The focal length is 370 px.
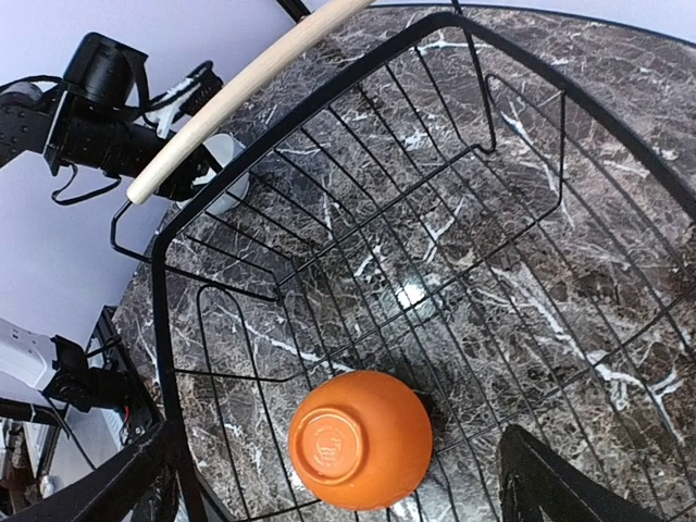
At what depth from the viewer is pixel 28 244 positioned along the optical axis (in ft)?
1.608

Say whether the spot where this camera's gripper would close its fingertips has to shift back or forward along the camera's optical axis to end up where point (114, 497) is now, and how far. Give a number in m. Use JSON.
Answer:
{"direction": "back", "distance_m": 0.035}

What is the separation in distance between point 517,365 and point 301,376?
20.1 centimetres

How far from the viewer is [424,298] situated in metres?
0.317

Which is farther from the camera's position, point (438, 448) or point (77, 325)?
point (77, 325)

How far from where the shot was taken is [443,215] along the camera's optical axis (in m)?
0.336

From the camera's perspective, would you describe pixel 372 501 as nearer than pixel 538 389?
Yes

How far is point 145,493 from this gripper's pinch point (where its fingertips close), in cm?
5.4

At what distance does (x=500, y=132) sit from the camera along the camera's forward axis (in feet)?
1.088

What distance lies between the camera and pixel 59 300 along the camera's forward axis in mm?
564

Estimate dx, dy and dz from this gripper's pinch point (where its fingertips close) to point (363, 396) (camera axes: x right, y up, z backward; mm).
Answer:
(17, -40, -150)

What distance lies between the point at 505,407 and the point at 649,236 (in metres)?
0.183

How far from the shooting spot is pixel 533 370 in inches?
9.83

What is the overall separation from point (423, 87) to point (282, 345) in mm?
335

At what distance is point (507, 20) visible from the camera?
1.220 ft

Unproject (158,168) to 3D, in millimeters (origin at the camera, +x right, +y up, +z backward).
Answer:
(-132, 69, -246)

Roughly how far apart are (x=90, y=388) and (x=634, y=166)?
0.678 m

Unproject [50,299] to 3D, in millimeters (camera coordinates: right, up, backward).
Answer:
(-536, -71, -551)

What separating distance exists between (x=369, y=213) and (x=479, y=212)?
114 mm

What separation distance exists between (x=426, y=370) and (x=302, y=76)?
47.3 centimetres

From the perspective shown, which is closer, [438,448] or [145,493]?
[145,493]

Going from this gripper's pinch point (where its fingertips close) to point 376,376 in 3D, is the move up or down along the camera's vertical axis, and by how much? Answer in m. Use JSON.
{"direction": "down", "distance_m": 0.034}

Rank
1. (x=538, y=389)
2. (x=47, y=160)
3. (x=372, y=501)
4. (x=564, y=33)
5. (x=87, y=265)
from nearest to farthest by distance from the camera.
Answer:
(x=372, y=501)
(x=538, y=389)
(x=47, y=160)
(x=564, y=33)
(x=87, y=265)

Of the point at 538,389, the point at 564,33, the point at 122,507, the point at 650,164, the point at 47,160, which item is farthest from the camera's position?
the point at 564,33

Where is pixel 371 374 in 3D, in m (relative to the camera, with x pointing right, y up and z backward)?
(0.025, -0.085, -0.272)

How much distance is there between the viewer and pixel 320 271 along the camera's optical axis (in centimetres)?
38.8

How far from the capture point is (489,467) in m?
0.239
